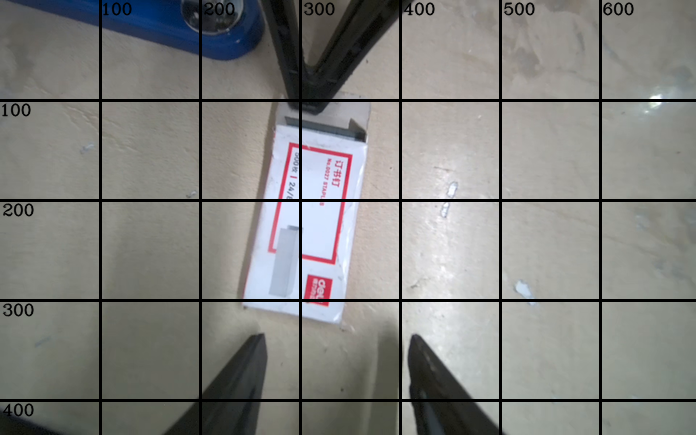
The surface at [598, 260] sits 110 mm from the camera.
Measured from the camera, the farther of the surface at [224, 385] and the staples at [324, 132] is the staples at [324, 132].
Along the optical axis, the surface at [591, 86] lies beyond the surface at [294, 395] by 23 mm.
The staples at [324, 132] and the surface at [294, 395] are 107 mm apart.
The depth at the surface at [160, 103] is 116 mm.
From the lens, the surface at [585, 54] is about 124 mm away.
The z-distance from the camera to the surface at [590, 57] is 124 mm.
